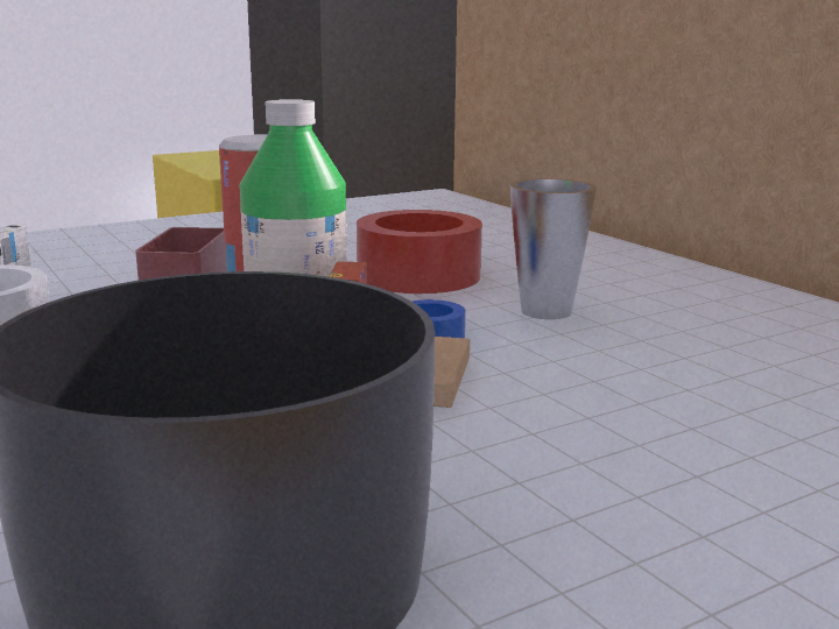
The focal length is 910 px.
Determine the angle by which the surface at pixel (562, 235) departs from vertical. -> 7°
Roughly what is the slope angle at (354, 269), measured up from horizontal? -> 1°
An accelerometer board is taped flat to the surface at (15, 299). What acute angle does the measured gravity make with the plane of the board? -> 1°
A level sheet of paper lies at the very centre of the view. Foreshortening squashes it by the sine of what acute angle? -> 18°
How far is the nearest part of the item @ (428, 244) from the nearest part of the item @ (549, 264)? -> 2.3 in
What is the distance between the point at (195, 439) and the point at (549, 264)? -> 17.2 in
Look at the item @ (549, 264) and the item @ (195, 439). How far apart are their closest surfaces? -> 10.8 in
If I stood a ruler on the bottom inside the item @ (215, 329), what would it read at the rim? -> 3.9 in
